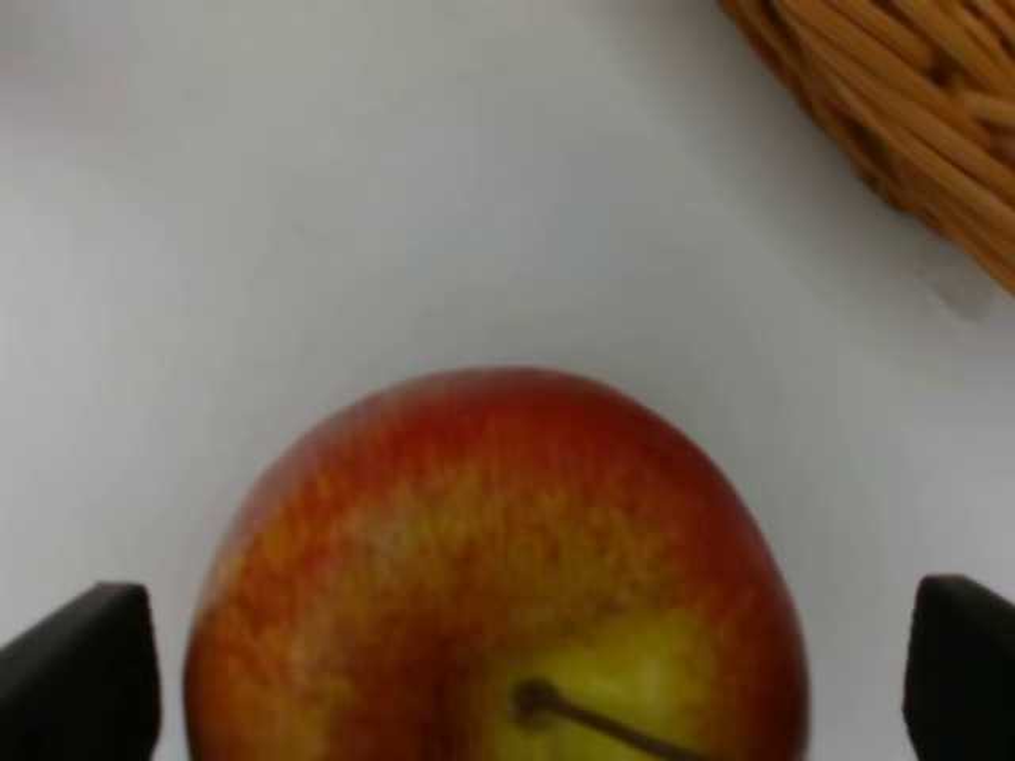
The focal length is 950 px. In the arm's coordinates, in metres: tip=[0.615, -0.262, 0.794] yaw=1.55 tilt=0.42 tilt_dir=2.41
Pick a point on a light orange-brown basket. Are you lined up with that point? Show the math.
Light orange-brown basket: at (907, 80)
Where the gripper would land: (543, 632)
Gap right in the image ≈ 0.042 m
Gap up in the image ≈ 0.067 m
Image right, in the arm's axes = (cos(yaw), sin(yaw)) = (cos(1.55), sin(1.55)) = (0.021, 1.000)
Image up, in the arm's axes = (-sin(yaw), cos(yaw)) = (-1.000, 0.021)
Move = gap right × image right + gap up × image up = 0.042 × (0.021, 1.000) + 0.067 × (-1.000, 0.021) = (-0.066, 0.043) m
New position = tip + move = (0.615, -0.262) + (-0.066, 0.043) = (0.549, -0.219) m
Distance to move = √((-0.066)² + 0.043²) = 0.079 m
Lined up (within 0.02 m)? 0.079 ≥ 0.02, so no
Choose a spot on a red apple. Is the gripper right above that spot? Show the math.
Red apple: at (481, 531)
Where the gripper would land: (543, 632)
Gap right in the image ≈ -0.010 m
Gap up in the image ≈ 0.016 m
Image right, in the arm's axes = (cos(yaw), sin(yaw)) = (cos(1.55), sin(1.55)) = (0.021, 1.000)
Image up, in the arm's axes = (-sin(yaw), cos(yaw)) = (-1.000, 0.021)
Move = gap right × image right + gap up × image up = -0.010 × (0.021, 1.000) + 0.016 × (-1.000, 0.021) = (-0.016, -0.010) m
New position = tip + move = (0.615, -0.262) + (-0.016, -0.010) = (0.599, -0.272) m
Distance to move = √((-0.016)² + (-0.010)²) = 0.019 m
Lined up (within 0.02 m)? 0.019 < 0.02, so yes
